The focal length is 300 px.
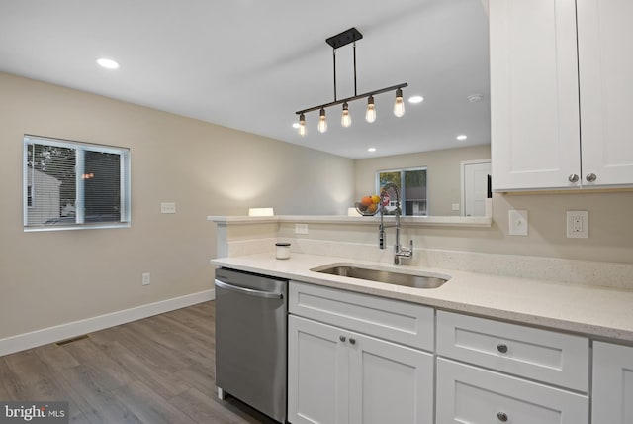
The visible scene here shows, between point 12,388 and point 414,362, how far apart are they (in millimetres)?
2774

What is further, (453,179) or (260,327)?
(453,179)

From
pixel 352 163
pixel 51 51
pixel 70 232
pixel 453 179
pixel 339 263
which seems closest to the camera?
pixel 339 263

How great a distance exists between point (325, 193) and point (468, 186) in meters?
2.95

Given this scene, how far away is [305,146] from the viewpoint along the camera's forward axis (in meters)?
6.00

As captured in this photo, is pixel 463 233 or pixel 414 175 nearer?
pixel 463 233

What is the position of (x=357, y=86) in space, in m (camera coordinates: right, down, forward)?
(0.43, -1.30, 3.12)

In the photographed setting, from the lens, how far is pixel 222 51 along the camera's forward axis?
2402 mm

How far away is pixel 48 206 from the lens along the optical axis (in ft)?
9.56

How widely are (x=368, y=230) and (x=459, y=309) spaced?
0.95 meters

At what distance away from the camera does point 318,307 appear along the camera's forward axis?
59.7 inches

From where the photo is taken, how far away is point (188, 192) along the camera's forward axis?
397 cm

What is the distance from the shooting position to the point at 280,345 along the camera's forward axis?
165 centimetres

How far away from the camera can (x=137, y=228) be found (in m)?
3.49

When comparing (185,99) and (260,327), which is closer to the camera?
(260,327)

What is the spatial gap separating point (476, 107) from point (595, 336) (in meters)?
3.54

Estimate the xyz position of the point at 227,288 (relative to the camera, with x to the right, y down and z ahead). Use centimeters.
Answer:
(-55, 48, 187)

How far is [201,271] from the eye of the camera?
13.5 feet

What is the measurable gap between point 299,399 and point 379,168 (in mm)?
6257

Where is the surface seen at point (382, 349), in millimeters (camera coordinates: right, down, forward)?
(287, 597, 1302)

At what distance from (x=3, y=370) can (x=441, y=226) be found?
11.4 ft

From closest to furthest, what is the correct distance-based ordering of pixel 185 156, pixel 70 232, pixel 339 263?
pixel 339 263, pixel 70 232, pixel 185 156

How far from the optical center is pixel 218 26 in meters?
2.08
